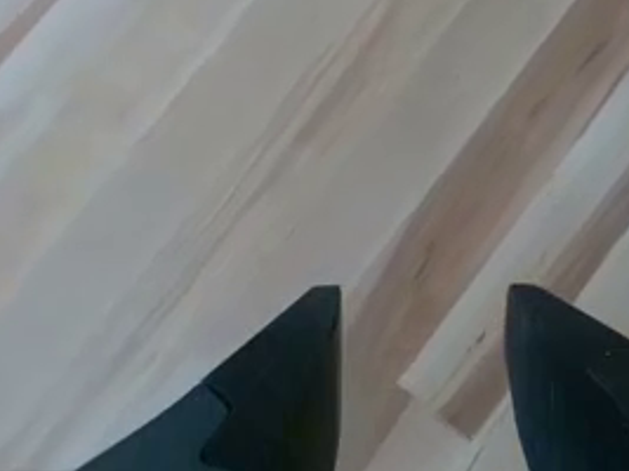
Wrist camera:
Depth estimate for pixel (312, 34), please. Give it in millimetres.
approx. 396mm
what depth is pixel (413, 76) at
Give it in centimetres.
approx. 38.6cm
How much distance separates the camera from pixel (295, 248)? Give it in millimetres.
approx. 383mm
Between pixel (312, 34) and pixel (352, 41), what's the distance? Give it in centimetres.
approx. 2.1cm
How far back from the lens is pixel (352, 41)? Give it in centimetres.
approx. 39.3cm
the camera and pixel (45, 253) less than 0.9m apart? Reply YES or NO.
YES
